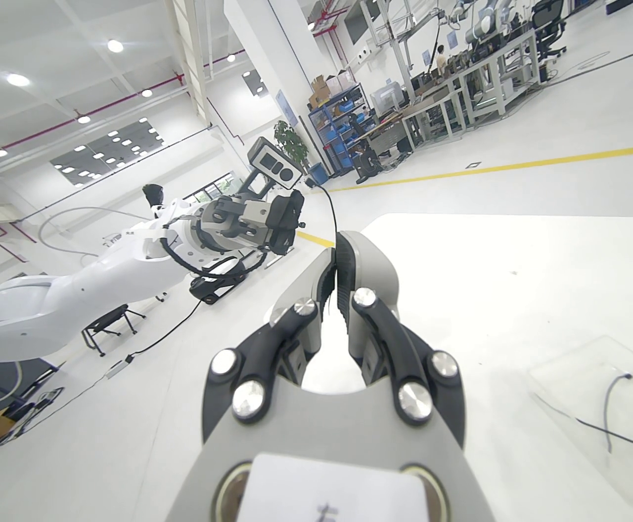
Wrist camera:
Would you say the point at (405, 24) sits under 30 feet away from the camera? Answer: yes
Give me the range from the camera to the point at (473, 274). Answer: approximately 1.4 feet
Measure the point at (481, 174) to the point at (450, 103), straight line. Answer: approximately 6.6 feet
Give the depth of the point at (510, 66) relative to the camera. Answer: approximately 10.9 feet
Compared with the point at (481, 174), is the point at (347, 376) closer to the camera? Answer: yes
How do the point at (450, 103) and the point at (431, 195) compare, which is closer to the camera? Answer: the point at (431, 195)
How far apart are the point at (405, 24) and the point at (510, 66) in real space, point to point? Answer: approximately 5.8 feet
